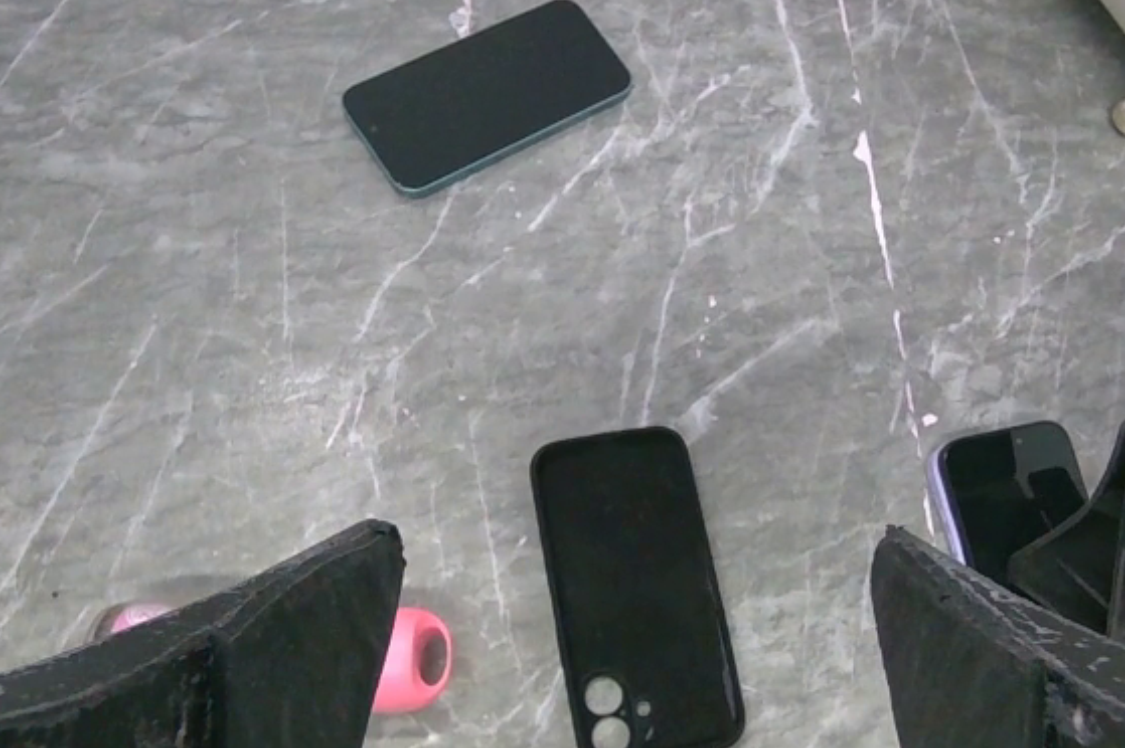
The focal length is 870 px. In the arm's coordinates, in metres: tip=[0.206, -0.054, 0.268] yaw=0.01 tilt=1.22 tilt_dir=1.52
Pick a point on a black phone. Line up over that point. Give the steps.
Black phone: pixel (1005, 481)
Going straight down, the gripper lands at: (560, 657)
Gap right in the image ~ 0.214 m
Gap up in the image ~ 0.089 m
Image right, in the arm's axes = (cos(yaw), sin(yaw)) = (cos(0.01), sin(0.01)) = (1.000, 0.010)
Image up, in the arm's axes = (-sin(yaw), cos(yaw)) = (-0.010, 1.000)
Move = gap right * image right + gap up * image up = 0.214 * (1.000, 0.010) + 0.089 * (-0.010, 1.000) = (0.213, 0.091) m
Goal = tip + move = (0.206, -0.054) + (0.213, 0.091) = (0.419, 0.037) m
Length of the move = sqrt(0.213**2 + 0.091**2) = 0.232 m
Lined up to begin with (within 0.02 m)? 0.232 >= 0.02, so no
